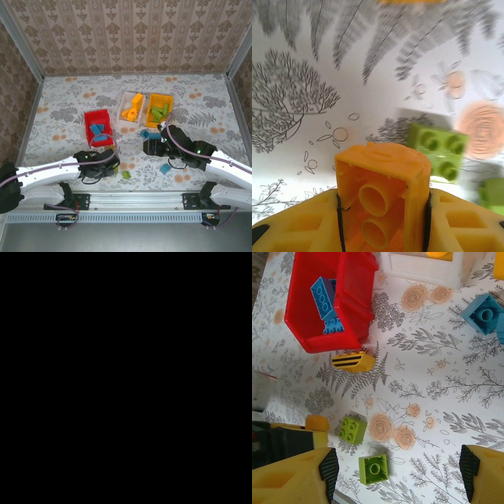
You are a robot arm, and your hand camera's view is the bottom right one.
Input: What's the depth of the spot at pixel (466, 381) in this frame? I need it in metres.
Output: 0.234 metres
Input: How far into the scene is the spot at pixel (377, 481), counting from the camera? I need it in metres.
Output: 0.256 metres
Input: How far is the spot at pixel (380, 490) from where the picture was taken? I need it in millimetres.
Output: 277 millimetres
